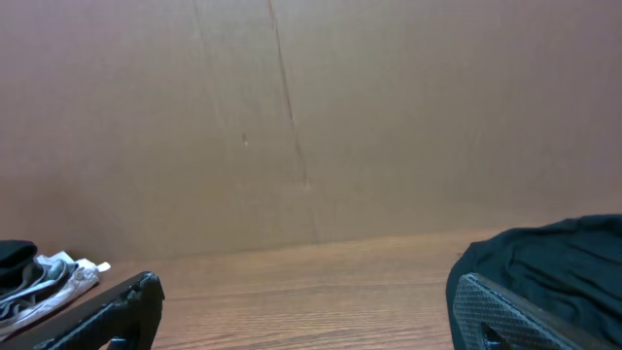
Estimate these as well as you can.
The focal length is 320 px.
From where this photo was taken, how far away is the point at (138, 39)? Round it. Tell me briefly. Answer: Approximately 58 centimetres.
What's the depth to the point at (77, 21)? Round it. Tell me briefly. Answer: Around 59 centimetres.
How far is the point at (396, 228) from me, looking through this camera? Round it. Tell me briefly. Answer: Estimated at 63 centimetres.
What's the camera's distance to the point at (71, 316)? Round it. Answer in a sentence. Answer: The depth is 6 centimetres.
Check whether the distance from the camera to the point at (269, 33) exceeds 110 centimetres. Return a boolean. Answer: false
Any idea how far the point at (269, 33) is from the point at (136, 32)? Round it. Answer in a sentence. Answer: I get 25 centimetres.
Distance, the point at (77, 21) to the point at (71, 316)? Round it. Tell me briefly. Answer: Around 72 centimetres, point to point.
